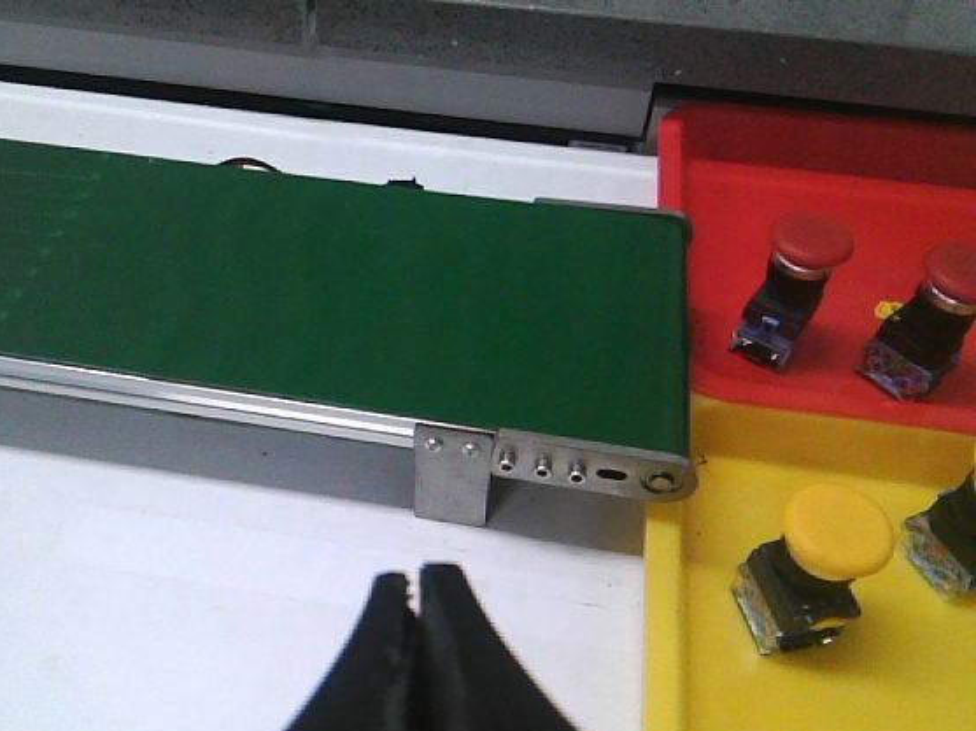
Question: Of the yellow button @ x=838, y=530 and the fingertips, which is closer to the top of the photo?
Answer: The yellow button @ x=838, y=530 is closer to the top edge than the fingertips.

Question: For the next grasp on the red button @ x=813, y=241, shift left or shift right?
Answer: Hmm, right.

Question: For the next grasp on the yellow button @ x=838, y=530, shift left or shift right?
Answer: Hmm, right.

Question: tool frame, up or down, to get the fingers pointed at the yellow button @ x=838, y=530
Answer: It's down in the gripper's frame.

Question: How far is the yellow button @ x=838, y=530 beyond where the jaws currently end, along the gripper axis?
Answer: Approximately 17.7cm.

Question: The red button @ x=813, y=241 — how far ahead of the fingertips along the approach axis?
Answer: About 31.2cm, forward only.

